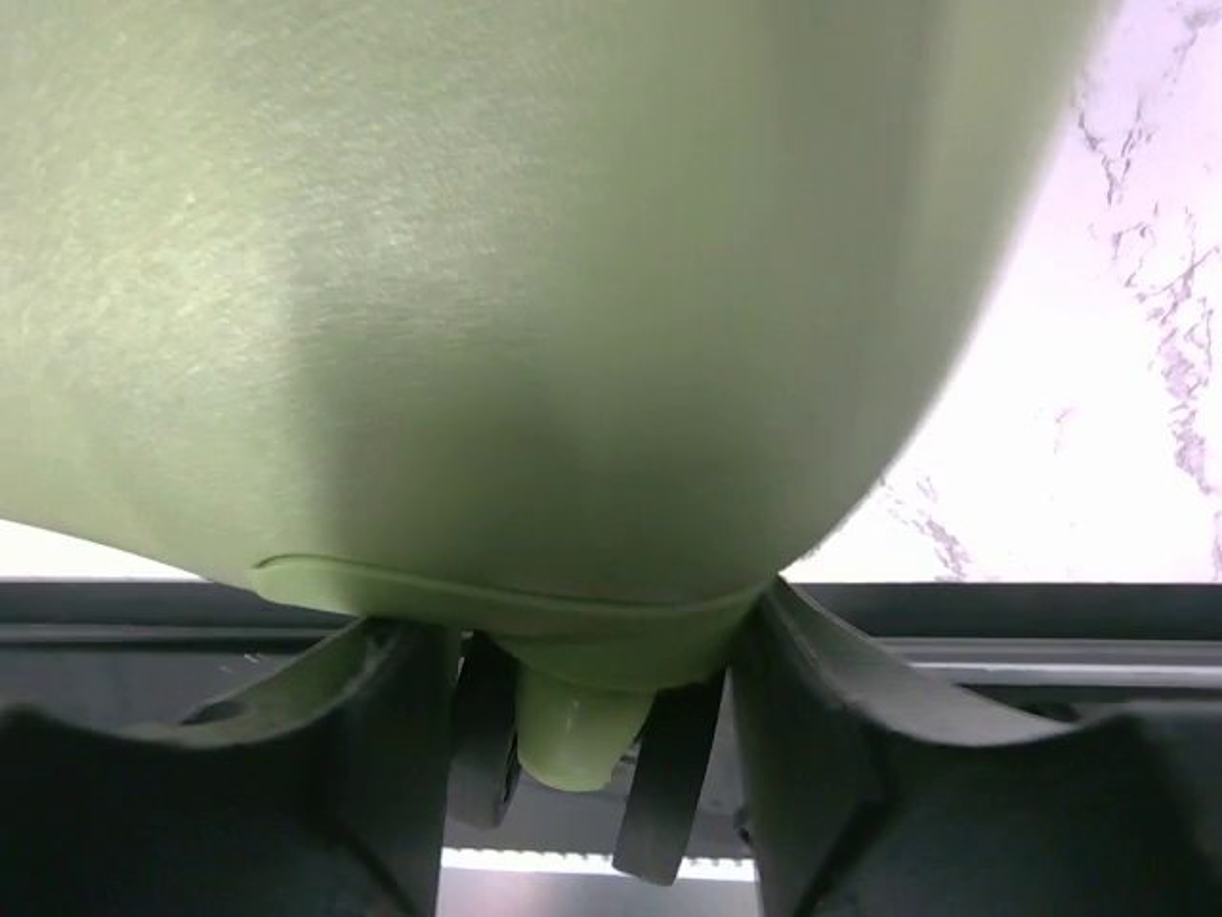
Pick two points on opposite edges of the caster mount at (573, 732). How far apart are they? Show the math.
Physical size ≈ 2.1 cm
Endpoints: (517, 719), (628, 746)
Size in pixels = √((628 - 517)² + (746 - 719)²) = 114 px
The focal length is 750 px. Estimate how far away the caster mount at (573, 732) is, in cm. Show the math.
Depth = focal length · physical size / size in pixels = 750 · 2.1 / 114 = 13.8 cm
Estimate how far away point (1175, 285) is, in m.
0.26
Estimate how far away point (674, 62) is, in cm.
7.2
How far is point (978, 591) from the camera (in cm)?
31.1
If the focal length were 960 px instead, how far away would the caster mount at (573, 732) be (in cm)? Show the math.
Depth = focal length · physical size / size in pixels = 960 · 2.1 / 114 = 17.7 cm
